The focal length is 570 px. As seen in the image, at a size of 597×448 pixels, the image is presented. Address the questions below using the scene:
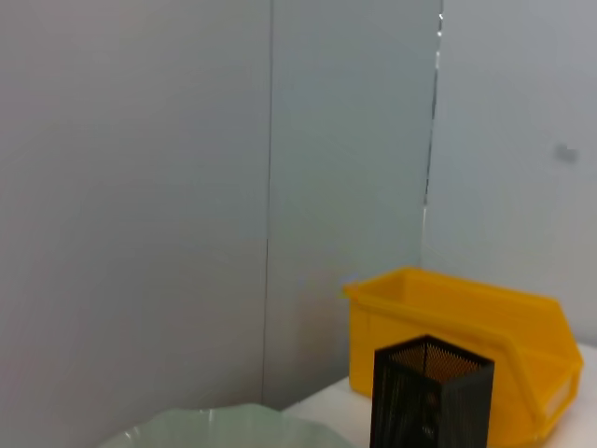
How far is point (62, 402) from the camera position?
45.4 centimetres

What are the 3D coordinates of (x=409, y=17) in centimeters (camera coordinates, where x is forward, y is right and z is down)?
(80.4, 16.4, -29.4)

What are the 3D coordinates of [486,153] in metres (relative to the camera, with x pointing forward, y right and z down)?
(0.876, 0.297, -0.111)

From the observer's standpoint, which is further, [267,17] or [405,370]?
[267,17]

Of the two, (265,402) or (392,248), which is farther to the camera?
(392,248)

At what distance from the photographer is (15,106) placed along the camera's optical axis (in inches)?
15.58

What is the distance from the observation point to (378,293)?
2.163ft

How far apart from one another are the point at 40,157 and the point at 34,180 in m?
0.017

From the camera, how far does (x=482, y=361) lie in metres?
0.478

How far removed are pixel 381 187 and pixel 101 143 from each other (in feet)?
1.496

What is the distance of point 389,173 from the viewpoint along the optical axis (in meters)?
0.822

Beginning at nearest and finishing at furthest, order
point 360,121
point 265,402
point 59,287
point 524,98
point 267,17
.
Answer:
point 59,287, point 267,17, point 265,402, point 360,121, point 524,98

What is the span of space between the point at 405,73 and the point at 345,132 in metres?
0.174

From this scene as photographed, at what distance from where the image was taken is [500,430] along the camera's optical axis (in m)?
0.532

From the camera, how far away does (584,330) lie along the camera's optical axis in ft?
2.745

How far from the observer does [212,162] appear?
54.0cm

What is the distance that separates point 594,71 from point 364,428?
1.876 feet

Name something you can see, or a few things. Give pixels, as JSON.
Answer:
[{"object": "yellow trash can", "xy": [466, 318]}, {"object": "black mesh pen holder", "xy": [429, 393]}]
